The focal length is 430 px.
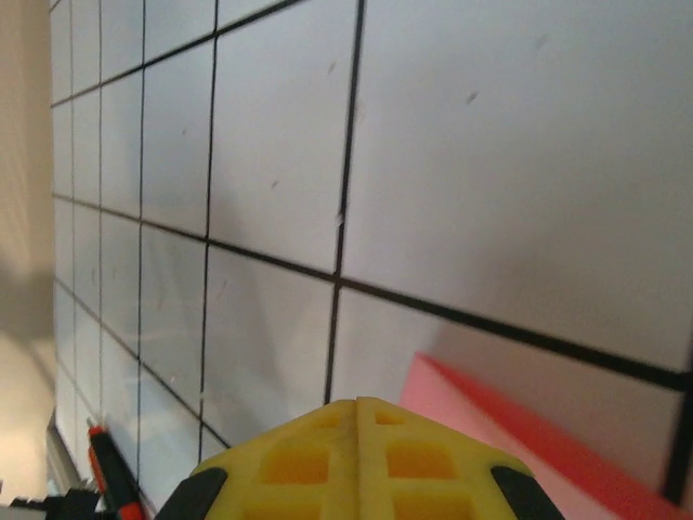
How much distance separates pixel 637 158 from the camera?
0.08m

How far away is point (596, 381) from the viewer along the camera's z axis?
9.1 cm

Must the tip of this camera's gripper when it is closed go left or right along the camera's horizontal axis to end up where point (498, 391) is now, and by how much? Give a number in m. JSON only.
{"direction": "right", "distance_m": 0.037}

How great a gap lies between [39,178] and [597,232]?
643mm

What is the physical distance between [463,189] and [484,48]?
35mm

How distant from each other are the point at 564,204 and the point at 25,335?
2.231 feet

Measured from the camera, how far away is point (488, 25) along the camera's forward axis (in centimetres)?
10.5

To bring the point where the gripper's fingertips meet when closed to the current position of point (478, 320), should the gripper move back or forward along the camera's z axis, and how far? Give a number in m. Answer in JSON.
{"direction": "forward", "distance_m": 0.018}

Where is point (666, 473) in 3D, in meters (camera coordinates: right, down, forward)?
(0.063, 0.041, 0.083)

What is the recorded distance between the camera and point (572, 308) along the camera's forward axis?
9.4cm

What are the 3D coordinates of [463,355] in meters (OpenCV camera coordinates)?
(0.032, 0.024, 0.115)

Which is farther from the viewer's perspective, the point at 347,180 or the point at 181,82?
the point at 181,82

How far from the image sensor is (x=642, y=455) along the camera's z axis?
0.281 feet

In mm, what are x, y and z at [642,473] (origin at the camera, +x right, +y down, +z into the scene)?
(60, 42, 86)

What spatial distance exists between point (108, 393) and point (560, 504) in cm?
38.0

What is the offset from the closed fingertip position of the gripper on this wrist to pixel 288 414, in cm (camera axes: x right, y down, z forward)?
(-2.6, 2.7, 8.2)

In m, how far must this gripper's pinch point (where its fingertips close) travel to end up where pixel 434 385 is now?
0.03

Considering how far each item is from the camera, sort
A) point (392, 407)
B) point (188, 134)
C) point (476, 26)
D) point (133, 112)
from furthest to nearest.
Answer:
point (133, 112)
point (188, 134)
point (476, 26)
point (392, 407)

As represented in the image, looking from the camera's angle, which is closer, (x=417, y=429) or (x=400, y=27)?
(x=417, y=429)

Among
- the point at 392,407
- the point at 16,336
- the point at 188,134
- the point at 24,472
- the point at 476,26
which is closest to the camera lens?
the point at 392,407

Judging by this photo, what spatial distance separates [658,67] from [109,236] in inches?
14.42

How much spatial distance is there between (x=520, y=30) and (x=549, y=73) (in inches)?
0.53

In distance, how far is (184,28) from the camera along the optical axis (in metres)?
0.23

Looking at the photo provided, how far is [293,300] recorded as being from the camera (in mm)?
168

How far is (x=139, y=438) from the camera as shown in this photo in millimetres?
317

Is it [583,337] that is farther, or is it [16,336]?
[16,336]

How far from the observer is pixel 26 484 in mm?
606
